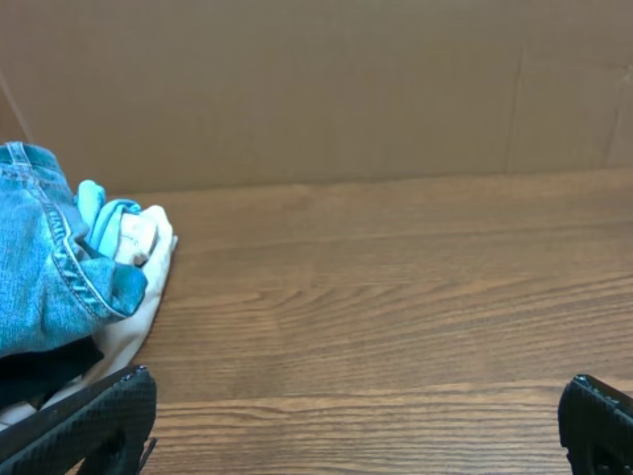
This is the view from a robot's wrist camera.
- Operator question: is the jeans at column 33, row 290 on the right of the gripper? Reply YES or NO.
= NO.
- How far does the hand have to reach forward to get level with the jeans at column 33, row 290 in meters? Leave out the unit.
= 0.119
